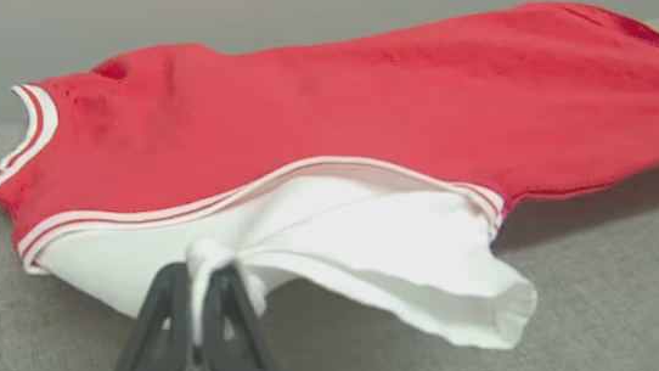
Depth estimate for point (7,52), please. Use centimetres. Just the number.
47.5
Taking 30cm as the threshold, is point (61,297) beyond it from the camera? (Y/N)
N.
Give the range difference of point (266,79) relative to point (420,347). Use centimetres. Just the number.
11.6
